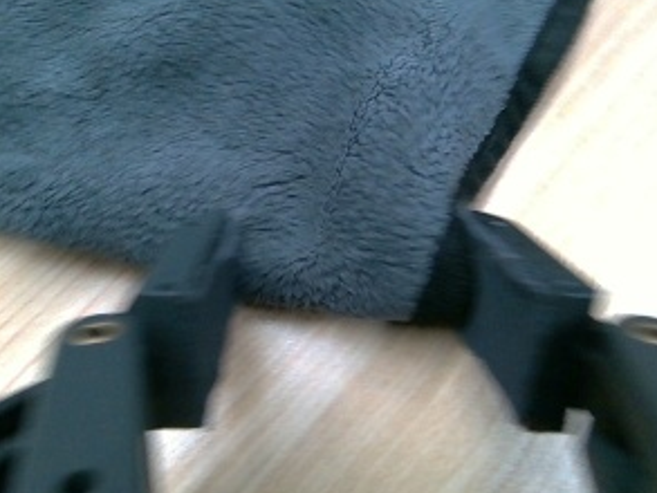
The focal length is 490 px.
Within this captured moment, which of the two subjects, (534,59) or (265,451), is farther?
(534,59)

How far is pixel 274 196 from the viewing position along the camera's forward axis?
10.0 cm

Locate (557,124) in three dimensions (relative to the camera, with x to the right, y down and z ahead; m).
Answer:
(0.060, -0.032, 0.133)

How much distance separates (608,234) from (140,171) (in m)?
0.109

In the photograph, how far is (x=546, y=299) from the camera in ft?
0.232

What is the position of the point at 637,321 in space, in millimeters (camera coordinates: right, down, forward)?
(43, 11, 71)

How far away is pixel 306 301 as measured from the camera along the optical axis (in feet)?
0.309

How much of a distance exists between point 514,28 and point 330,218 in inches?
3.00

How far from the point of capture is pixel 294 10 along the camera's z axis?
0.118 m

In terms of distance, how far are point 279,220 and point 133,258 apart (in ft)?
0.100

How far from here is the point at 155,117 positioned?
0.354 feet

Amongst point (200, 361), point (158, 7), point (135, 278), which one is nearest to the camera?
point (200, 361)

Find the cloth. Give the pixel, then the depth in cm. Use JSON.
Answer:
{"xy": [189, 95], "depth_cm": 11.0}

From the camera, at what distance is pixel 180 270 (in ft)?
0.250

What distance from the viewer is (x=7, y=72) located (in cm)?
11.0

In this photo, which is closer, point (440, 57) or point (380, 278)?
point (380, 278)

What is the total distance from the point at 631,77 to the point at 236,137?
0.373 feet

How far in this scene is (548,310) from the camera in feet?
0.233
